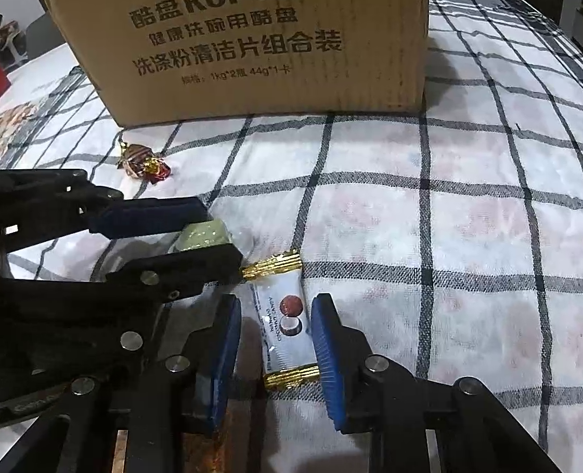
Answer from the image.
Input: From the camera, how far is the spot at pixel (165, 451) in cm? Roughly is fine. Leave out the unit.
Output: 5
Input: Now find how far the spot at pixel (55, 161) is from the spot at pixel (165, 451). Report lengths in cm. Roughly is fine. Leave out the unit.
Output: 28
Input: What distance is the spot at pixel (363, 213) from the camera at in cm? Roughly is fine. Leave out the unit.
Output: 15
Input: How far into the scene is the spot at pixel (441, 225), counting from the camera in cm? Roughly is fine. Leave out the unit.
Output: 14
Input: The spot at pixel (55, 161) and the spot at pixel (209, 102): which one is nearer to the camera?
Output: spot at pixel (209, 102)
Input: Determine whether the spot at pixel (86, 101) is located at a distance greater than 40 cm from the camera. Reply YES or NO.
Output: NO
